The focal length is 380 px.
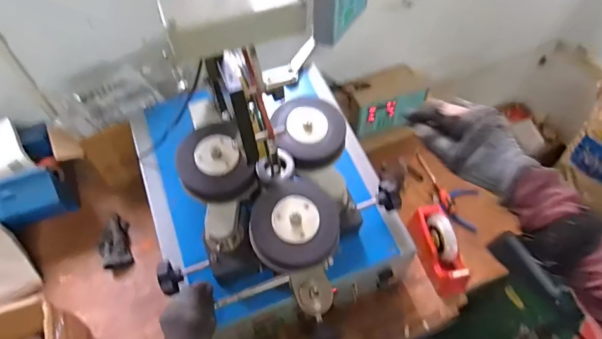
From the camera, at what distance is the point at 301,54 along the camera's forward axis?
100.3 centimetres

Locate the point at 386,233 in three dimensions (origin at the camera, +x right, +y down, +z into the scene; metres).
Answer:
(0.175, 0.131, 0.784)

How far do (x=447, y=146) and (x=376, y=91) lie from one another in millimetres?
928

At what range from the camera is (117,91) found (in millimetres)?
991

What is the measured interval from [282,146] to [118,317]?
581mm

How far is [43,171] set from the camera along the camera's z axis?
3.004ft

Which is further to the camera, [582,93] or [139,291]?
[582,93]

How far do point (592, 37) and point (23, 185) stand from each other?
201.7 centimetres

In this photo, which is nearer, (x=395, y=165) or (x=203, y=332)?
(x=203, y=332)

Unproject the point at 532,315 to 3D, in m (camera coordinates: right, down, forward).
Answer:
(0.848, 0.532, 1.402)

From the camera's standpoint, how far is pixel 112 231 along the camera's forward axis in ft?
3.225

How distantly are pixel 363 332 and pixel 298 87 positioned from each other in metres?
0.604

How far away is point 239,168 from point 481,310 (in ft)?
4.246

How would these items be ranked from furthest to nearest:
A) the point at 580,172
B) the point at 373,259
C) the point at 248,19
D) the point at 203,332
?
the point at 580,172, the point at 373,259, the point at 203,332, the point at 248,19

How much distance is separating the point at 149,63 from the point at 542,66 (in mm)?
1658

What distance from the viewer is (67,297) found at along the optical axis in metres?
0.928

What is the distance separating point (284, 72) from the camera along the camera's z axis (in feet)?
3.138

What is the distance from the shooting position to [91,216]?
3.516 feet

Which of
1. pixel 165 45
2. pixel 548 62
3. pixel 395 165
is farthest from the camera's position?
pixel 548 62

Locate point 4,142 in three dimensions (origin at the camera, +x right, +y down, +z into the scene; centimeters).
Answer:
(-72.9, -6.6, 92.9)

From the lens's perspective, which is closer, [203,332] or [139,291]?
[203,332]

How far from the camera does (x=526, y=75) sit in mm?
1782

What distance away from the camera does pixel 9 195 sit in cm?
87.9
